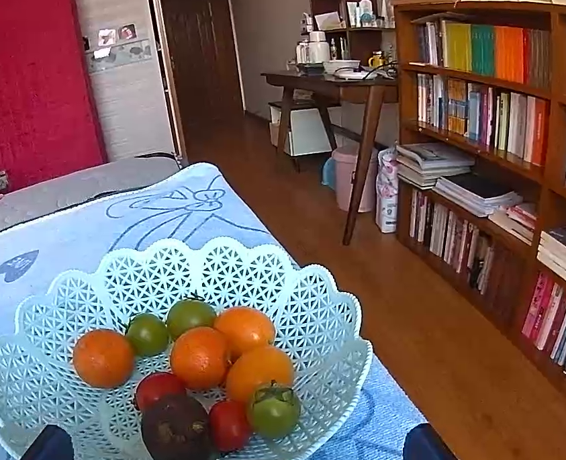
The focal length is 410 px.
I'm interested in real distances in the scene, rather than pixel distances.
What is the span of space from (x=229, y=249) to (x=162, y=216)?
20.5 cm

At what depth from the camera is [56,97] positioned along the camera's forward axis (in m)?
2.612

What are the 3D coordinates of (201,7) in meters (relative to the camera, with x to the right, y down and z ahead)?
(-0.966, -3.018, 4.879)

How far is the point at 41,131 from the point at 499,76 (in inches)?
112.80

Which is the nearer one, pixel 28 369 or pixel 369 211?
pixel 28 369

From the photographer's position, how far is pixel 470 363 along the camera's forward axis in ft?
3.831

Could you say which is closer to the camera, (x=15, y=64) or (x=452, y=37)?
(x=452, y=37)

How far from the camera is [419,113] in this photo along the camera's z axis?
1689mm

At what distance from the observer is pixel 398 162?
176.1 cm

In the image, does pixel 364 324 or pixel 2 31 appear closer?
pixel 364 324

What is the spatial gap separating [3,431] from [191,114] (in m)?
5.416

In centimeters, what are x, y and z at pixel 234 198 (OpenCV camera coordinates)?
(-6.0, -4.0, 51.7)

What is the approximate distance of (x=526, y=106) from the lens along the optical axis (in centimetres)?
113.4

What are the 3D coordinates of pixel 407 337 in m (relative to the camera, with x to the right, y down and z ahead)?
(0.424, 0.342, 1.305)

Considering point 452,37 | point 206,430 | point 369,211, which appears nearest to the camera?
point 206,430

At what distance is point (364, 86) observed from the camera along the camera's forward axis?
5.491 feet

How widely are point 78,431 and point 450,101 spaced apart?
1635mm

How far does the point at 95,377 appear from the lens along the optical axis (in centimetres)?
22.0

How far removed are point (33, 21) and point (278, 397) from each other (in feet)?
10.674

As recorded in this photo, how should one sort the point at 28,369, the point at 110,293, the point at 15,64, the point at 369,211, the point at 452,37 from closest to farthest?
the point at 28,369 < the point at 110,293 < the point at 452,37 < the point at 369,211 < the point at 15,64

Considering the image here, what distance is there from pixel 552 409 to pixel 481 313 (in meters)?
0.485

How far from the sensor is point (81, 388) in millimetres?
224

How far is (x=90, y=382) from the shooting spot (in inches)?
8.71
